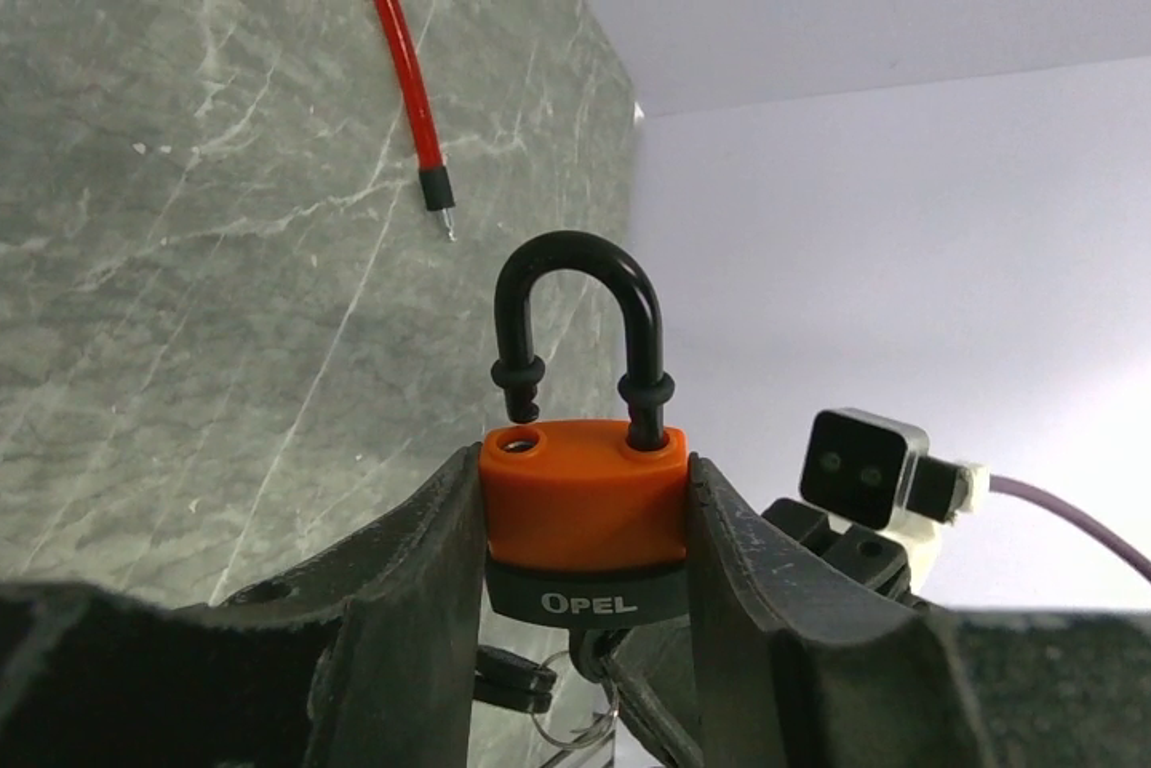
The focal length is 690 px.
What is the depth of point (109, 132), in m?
0.253
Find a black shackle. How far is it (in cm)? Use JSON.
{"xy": [557, 252], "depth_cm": 13.2}
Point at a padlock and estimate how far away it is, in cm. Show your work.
Location: (581, 479)
Endpoints: (584, 234), (584, 628)
Size in pixels = 628 - 234 = 394 px
Actual size ~ 7.8 cm
Depth = focal length * actual size / size in pixels = 690 * 7.8 / 394 = 13.7 cm
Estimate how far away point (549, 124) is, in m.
0.592
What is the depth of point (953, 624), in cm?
3.9
